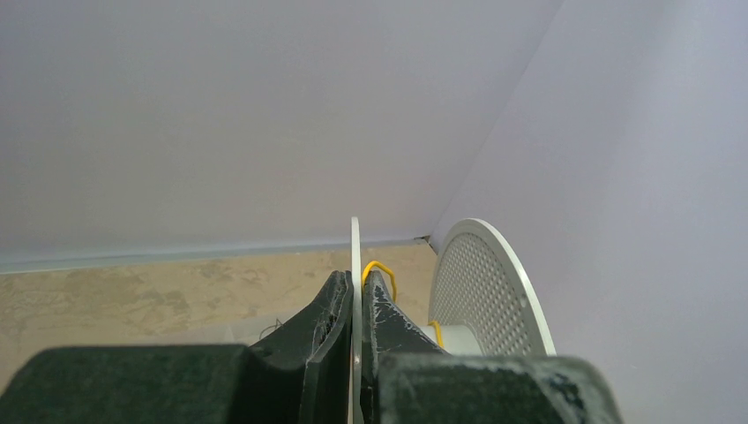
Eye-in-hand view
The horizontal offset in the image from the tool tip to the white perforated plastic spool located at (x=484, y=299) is 5.5cm to the right.
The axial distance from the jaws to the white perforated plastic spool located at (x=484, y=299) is 0.6cm.
